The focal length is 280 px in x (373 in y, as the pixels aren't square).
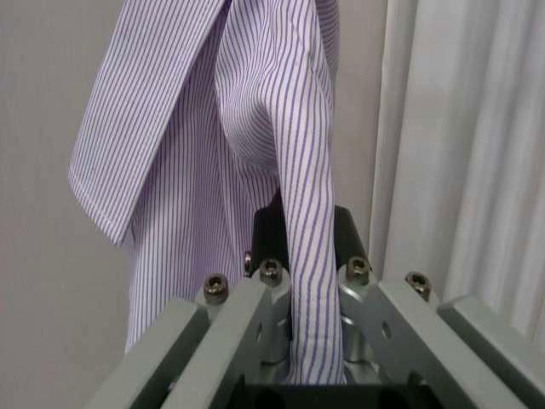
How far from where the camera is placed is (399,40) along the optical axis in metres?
0.458

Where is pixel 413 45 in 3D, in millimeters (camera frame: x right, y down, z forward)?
(227, -191, 434)

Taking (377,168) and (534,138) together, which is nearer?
(534,138)

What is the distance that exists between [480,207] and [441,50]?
7.10 inches

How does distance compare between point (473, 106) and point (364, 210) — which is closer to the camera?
point (473, 106)

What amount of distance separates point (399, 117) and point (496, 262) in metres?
0.218

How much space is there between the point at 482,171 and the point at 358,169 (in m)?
0.193

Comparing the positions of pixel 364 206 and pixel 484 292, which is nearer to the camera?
pixel 484 292

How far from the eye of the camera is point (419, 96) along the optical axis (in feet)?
1.430

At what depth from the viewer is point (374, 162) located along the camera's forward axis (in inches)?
20.86

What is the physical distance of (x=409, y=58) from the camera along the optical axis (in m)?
0.449

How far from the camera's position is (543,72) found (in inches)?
12.80

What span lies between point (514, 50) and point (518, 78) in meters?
0.027

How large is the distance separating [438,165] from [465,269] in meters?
0.123

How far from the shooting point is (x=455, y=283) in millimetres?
421

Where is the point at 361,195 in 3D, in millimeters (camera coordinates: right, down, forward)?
(178, -15, 538)

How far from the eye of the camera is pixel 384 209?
0.518 m

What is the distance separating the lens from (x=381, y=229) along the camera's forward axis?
529 millimetres

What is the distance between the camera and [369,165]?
1.734ft

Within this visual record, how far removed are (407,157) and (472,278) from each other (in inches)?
6.60

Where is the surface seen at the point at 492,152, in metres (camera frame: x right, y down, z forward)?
(0.301, -0.054, 0.369)
